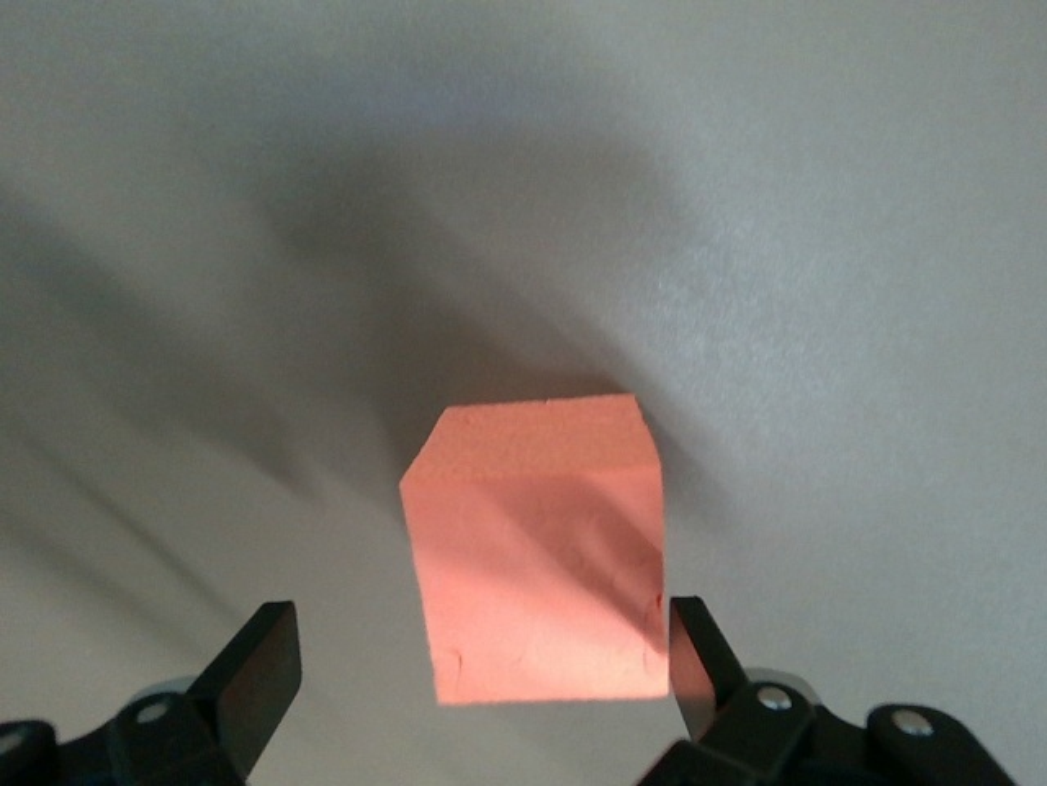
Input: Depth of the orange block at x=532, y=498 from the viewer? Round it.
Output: That's 14 cm.
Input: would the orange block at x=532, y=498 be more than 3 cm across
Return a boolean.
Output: True
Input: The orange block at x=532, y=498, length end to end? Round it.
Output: My estimate is 8 cm.
